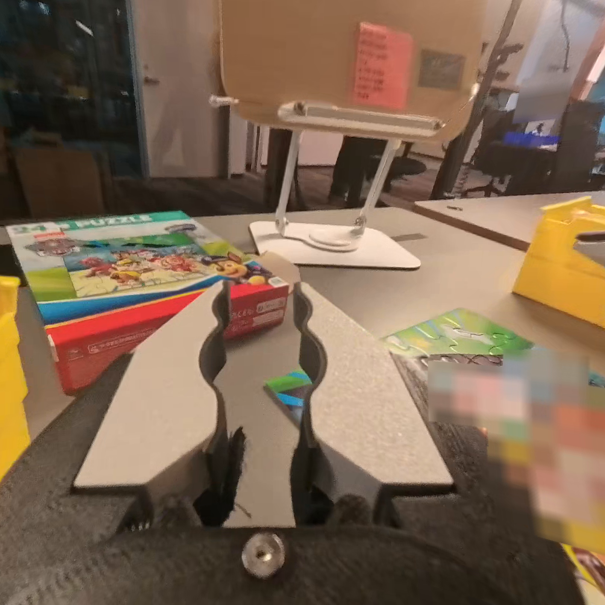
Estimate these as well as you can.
Input: Could you work out the distance between point 103,438 and point 194,346? In centimeters, please. Number only.
Output: 3.4
Input: How far away does point 398,211 sit from the point where this was shot? In centimeters, please. Number only.
Output: 78.0
Input: Check: point 467,301 nearer than 30 centimetres to camera?
Output: no
Input: Along the viewing direction, how far away is point 194,346? In centimeters, please. Number only.
Output: 9.4
Input: Please tell me whether point 31,581 or point 283,152 is farther from the camera.
Output: point 283,152
Input: Point 455,584 is how far from the camera? In centimeters, please. Number only.
Output: 4.8
Input: Checking: how far is point 467,301 from point 283,152? In centimeters, please. Number only.
Output: 284.6
Input: Please report the distance between the lens and point 103,438. In centimeters, please. Number only.
Output: 6.5
